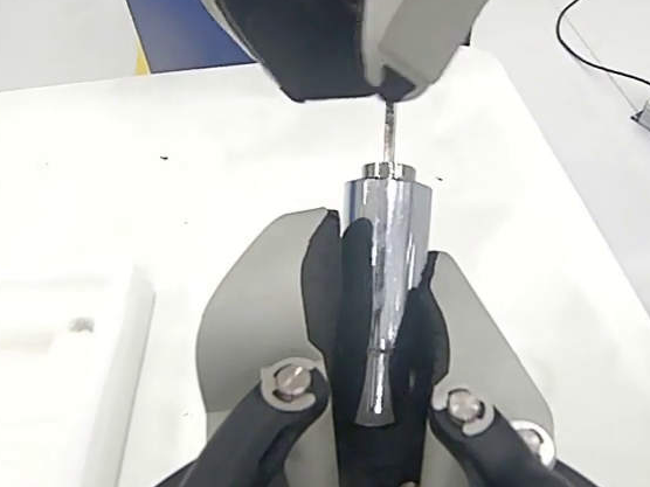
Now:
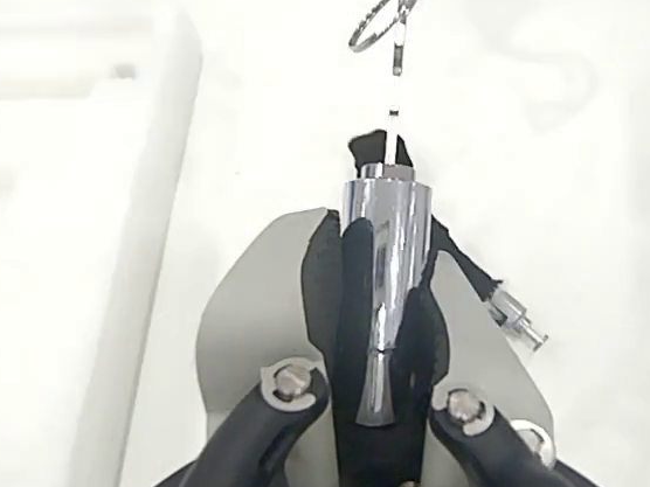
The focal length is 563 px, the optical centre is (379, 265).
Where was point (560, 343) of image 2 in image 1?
out of view
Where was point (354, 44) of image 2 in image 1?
hidden
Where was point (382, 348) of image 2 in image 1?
moved
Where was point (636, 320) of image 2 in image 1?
out of view
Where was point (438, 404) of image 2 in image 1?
on the gripper
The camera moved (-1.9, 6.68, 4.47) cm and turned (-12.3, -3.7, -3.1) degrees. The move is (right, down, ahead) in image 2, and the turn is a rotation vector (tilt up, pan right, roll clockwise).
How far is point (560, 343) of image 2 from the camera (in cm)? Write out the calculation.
Match in image 1: out of view, so can't triangulate
Depth by eye ≈ 28.7 cm
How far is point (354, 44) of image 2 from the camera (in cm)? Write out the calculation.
Match in image 1: hidden, so can't triangulate
Depth by eye ≈ 37.8 cm
